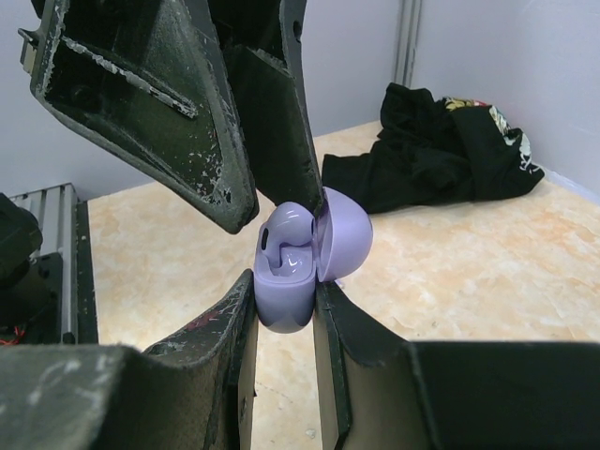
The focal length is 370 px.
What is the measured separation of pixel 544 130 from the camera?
0.610 m

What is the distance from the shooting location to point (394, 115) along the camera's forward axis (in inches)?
28.92

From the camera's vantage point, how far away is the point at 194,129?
4.22 inches

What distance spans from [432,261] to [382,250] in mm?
66

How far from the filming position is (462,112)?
1.908ft

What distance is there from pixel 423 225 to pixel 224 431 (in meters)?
0.504

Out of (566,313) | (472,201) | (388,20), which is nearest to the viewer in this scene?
(566,313)

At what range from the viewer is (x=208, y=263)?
0.493 meters

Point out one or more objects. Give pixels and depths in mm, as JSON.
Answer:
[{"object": "lavender earbud", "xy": [281, 234], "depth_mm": 123}, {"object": "charging case", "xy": [281, 281], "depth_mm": 113}]

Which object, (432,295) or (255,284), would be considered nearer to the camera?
(255,284)

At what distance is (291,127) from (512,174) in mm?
532

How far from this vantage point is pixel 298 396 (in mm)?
349

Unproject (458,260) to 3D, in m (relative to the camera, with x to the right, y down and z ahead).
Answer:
(0.207, 0.042, 0.477)

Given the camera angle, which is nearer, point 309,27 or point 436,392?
point 436,392

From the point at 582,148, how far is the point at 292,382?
56.2cm

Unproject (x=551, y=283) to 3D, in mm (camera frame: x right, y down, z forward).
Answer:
(304, 67, 438)

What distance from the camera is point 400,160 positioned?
0.628 meters

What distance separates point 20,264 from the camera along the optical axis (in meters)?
0.388
